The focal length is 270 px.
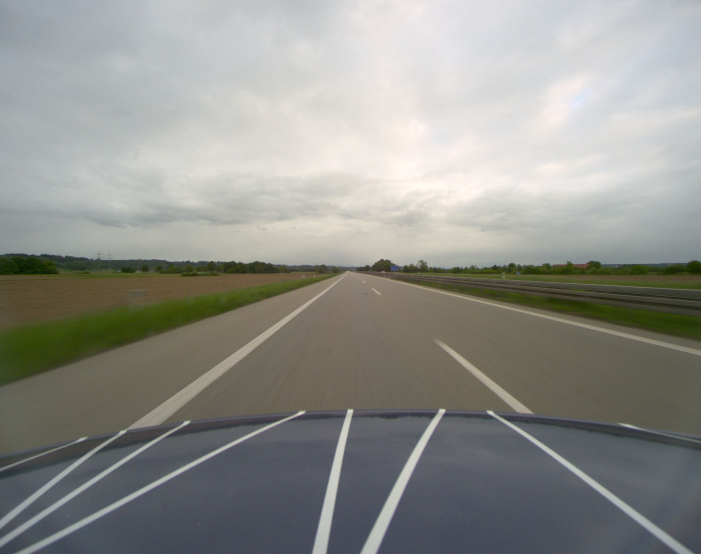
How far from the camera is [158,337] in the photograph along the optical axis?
7.54m

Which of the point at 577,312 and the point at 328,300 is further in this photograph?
the point at 328,300

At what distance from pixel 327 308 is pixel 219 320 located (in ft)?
14.2

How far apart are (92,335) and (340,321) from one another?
6.22 metres

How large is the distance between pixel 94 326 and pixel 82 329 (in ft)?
0.71

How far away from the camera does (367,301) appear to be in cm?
1426

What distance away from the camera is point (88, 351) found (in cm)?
599

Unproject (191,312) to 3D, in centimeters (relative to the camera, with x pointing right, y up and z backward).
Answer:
(-564, -125, -966)

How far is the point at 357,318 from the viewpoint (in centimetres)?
946

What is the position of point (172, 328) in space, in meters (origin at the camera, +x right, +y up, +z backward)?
(-5.39, -1.55, -8.28)

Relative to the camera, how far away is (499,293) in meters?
14.4

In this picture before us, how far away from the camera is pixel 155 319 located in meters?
8.14

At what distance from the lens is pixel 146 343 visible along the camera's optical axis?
696 cm

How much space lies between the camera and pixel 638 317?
292 inches

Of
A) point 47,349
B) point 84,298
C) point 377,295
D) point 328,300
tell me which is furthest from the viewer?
point 84,298

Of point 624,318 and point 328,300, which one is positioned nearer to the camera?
point 624,318

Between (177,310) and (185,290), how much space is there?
34.8 meters

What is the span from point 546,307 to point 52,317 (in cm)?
2742

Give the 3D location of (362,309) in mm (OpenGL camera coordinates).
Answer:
(497, -1376, -11403)

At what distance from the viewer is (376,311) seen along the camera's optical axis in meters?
10.9

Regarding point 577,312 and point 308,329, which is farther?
point 577,312

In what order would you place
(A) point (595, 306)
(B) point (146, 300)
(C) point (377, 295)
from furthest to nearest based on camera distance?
(B) point (146, 300)
(C) point (377, 295)
(A) point (595, 306)

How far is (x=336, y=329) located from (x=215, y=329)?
12.3 ft
